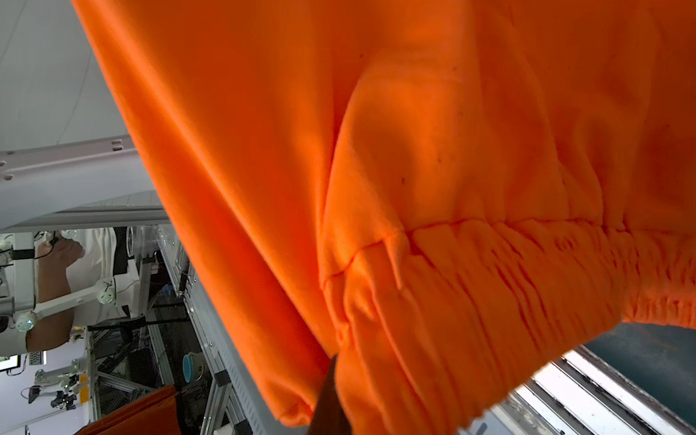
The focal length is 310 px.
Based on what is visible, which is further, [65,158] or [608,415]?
[65,158]

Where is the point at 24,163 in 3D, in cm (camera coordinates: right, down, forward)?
(-30.4, -4.8, 28.6)

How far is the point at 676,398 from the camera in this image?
0.632ft

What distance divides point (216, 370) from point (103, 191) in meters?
0.457

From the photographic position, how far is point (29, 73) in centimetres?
51.0

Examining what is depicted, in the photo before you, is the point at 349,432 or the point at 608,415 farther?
the point at 608,415

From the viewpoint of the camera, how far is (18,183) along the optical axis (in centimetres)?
28.4

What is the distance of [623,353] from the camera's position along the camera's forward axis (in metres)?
0.208

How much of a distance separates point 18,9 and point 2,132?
192 mm

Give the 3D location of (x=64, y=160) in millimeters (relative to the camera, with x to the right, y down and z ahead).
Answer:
(-277, -52, 297)

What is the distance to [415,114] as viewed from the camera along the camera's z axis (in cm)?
9.0

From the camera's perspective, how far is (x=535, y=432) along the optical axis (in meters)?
0.245

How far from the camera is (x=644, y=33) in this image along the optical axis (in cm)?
13.8

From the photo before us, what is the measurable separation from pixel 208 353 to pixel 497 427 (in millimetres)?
612

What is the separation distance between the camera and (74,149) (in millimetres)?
304

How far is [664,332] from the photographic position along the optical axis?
0.636 feet

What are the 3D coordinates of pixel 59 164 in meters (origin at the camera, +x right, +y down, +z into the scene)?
(-0.280, -0.048, 0.296)

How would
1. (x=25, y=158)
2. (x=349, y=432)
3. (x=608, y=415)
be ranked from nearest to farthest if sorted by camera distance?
(x=349, y=432) < (x=608, y=415) < (x=25, y=158)

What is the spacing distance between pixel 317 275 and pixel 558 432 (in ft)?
0.809

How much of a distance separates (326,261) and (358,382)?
0.109ft

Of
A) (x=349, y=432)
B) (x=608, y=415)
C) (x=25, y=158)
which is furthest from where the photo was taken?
(x=25, y=158)

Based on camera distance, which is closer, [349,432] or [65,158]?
[349,432]
